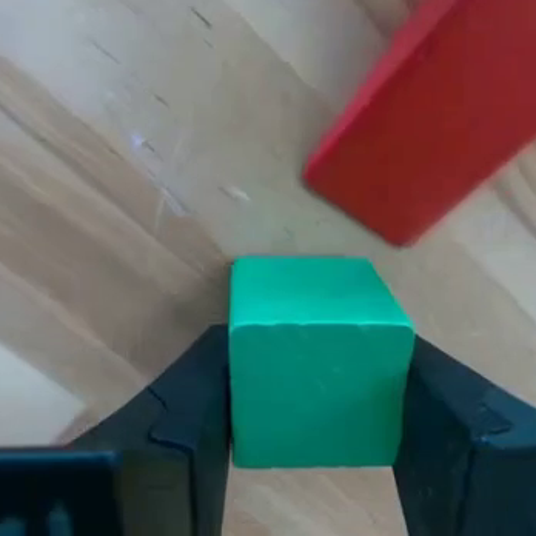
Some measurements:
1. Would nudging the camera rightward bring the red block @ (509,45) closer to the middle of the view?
Yes
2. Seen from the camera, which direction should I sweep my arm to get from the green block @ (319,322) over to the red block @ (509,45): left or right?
Right
